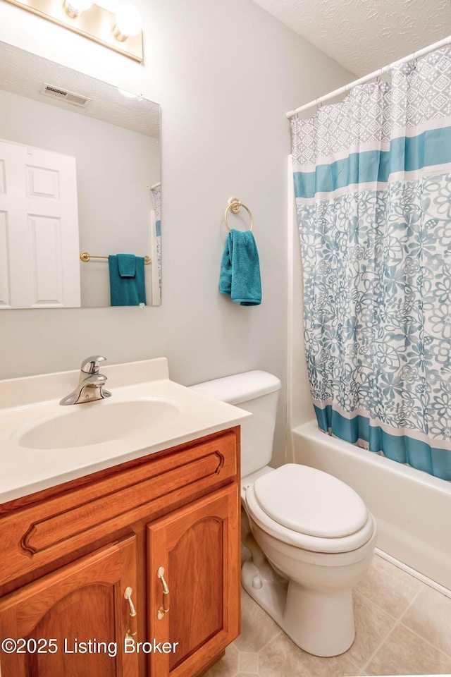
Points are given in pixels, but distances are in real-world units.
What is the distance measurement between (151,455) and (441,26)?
2.30 m

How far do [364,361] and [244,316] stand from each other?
0.60m

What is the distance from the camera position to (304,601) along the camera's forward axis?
119 cm

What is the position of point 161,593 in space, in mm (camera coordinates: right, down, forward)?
(-154, 610, 858)

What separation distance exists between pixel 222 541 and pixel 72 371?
70 centimetres

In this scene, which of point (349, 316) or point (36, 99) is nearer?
point (36, 99)

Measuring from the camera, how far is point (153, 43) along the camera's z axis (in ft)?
4.24

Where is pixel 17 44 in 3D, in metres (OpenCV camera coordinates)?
(-0.61, -0.86, 1.05)

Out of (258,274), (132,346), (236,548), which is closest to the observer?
(236,548)

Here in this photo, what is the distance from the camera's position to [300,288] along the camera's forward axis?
6.21 ft

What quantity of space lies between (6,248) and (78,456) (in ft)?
2.28

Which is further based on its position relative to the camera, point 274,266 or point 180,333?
point 274,266

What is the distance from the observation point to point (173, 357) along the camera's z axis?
1450mm

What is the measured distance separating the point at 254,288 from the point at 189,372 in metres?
0.46

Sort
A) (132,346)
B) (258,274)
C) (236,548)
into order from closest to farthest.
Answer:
(236,548), (132,346), (258,274)

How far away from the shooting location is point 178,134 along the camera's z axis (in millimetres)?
1379

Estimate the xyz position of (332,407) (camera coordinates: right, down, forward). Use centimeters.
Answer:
(54, 35, 182)

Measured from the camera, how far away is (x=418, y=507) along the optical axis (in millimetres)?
1453

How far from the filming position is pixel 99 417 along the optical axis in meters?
1.11

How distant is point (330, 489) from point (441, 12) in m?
2.12

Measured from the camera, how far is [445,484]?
4.66ft

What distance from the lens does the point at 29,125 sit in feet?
3.51
